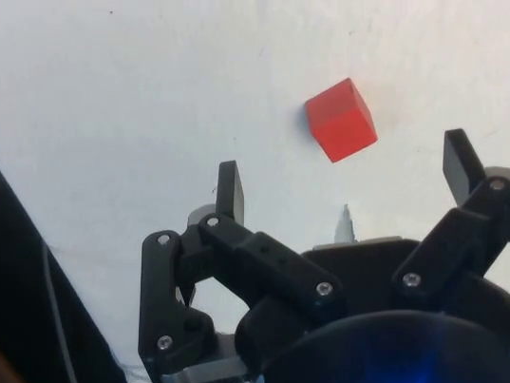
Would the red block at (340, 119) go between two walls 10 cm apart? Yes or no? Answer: Yes.
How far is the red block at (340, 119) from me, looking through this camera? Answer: 531 mm.
